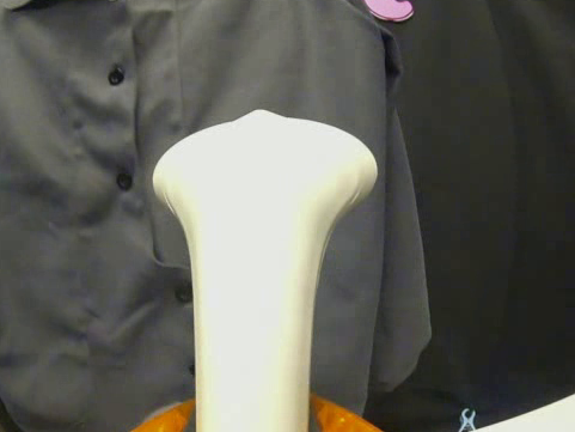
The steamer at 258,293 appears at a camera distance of 12.0 centimetres.
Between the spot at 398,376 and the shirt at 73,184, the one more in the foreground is the shirt at 73,184.
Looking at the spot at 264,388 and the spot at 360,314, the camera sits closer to the spot at 264,388.
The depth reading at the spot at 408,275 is 38.2 centimetres.
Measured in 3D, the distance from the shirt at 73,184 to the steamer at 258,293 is 23.4 centimetres.
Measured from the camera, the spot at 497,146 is 87.3 centimetres away.
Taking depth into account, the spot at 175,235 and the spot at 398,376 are 33.2 centimetres apart.
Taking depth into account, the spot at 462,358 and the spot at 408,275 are 76.1 centimetres apart.
